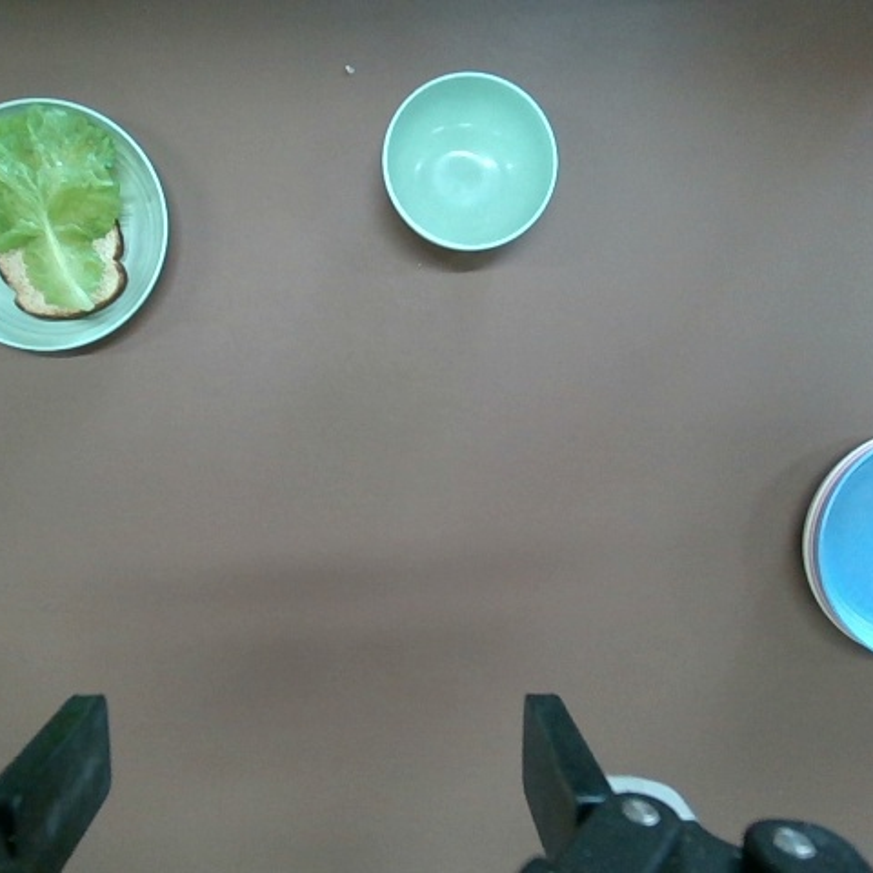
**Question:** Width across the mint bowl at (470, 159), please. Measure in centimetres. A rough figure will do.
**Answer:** around 13 centimetres

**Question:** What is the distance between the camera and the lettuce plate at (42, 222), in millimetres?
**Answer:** around 560 millimetres

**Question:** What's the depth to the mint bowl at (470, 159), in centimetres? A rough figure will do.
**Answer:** around 57 centimetres

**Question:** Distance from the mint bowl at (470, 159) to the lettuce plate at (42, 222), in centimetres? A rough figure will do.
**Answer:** around 35 centimetres

